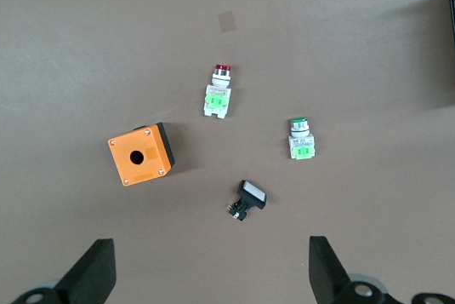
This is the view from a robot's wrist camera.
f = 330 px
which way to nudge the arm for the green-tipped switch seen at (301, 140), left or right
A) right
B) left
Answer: A
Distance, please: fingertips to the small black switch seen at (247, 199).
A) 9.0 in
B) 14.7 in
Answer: B
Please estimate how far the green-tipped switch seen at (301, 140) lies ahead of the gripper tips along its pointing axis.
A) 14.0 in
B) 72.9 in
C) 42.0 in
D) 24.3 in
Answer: A
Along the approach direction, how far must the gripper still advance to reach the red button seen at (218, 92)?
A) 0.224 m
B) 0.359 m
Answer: B
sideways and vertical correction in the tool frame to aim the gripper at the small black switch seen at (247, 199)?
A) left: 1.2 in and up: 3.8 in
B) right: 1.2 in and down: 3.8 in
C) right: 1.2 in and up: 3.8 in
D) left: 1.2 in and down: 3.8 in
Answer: B
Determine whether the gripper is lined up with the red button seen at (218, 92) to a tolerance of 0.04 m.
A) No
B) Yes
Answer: A
